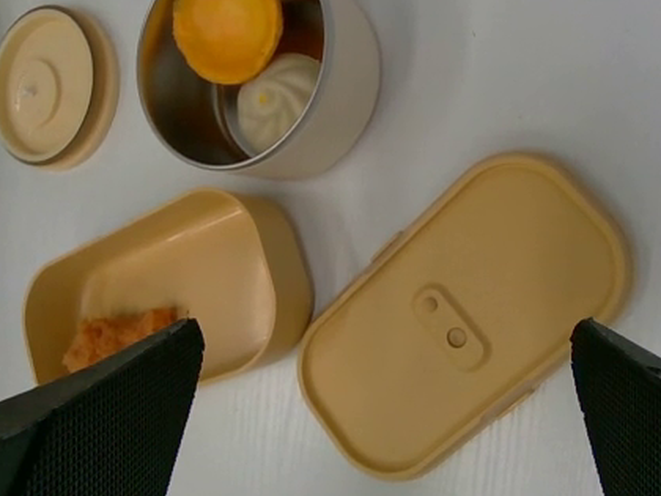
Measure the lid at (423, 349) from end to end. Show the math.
Real span ≈ 18.4 cm
Endpoints: (330, 434), (590, 199)
Span in pixels = √((590 - 330)² + (434 - 199)²) = 350 px
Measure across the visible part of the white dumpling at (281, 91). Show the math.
Real span ≈ 5.5 cm
Endpoints: (241, 132), (313, 60)
Span in pixels = √((313 - 241)² + (132 - 60)²) = 102 px
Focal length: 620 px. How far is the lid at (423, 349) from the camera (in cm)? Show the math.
Depth = focal length · real span / span in pixels = 620 · 18.4 / 350 = 32.6 cm
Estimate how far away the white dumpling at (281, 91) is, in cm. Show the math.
Depth = focal length · real span / span in pixels = 620 · 5.5 / 102 = 33.4 cm
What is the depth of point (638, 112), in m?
0.281
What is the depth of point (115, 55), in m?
0.411
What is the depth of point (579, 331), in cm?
14.5
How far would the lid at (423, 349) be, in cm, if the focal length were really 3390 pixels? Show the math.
Depth = focal length · real span / span in pixels = 3390 · 18.4 / 350 = 178.2 cm
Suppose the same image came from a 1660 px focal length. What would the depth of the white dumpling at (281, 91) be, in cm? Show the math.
Depth = focal length · real span / span in pixels = 1660 · 5.5 / 102 = 89.5 cm
